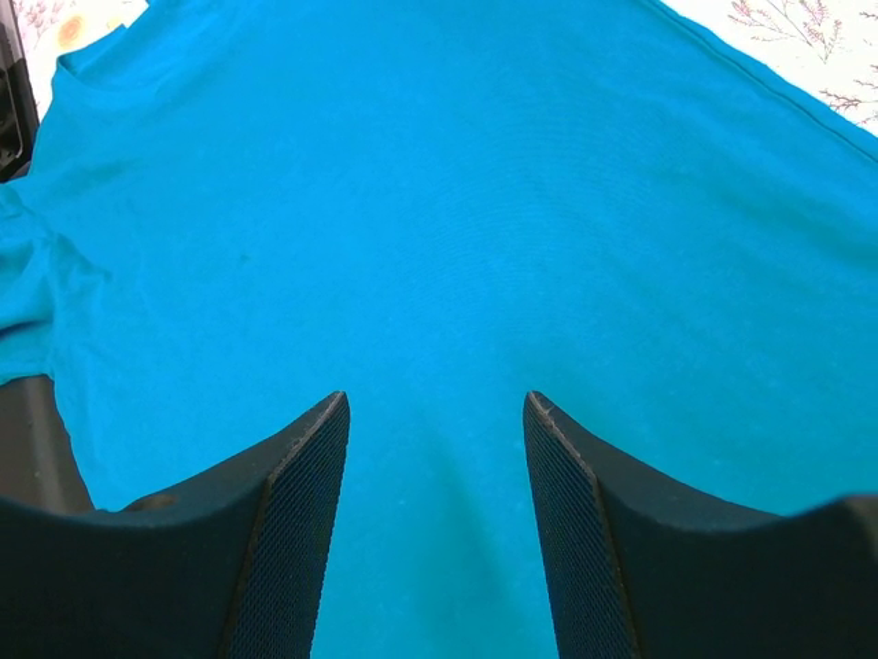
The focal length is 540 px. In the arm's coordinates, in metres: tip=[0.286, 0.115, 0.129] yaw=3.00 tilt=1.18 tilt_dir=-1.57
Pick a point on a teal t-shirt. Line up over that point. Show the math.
Teal t-shirt: at (434, 209)
Going straight down, the gripper lands at: (517, 441)
Offset right in the picture ≈ -0.042 m
Offset up in the picture ≈ 0.128 m
Picture right, in the arm's axes = (cos(yaw), sin(yaw)) = (cos(3.00), sin(3.00)) = (-0.990, 0.141)
Picture up, in the arm's axes = (-sin(yaw), cos(yaw)) = (-0.141, -0.990)
Move = offset right × picture right + offset up × picture up = -0.042 × (-0.990, 0.141) + 0.128 × (-0.141, -0.990) = (0.024, -0.133) m
Target = tip + move = (0.286, 0.115) + (0.024, -0.133) = (0.310, -0.018) m
Distance to move = √(0.024² + (-0.133)²) = 0.135 m
Lined up before moving (within 0.02 m)? 0.135 ≥ 0.02, so no
